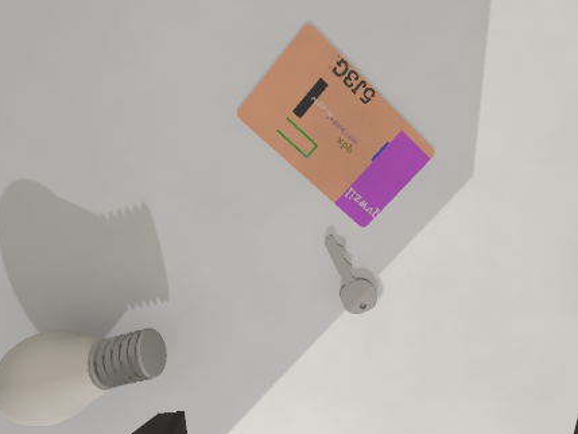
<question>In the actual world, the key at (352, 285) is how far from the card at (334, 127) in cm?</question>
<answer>8.4 centimeters</answer>
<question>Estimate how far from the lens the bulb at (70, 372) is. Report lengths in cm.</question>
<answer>18.8 centimeters</answer>
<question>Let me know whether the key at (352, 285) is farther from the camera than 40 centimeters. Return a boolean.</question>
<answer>false</answer>
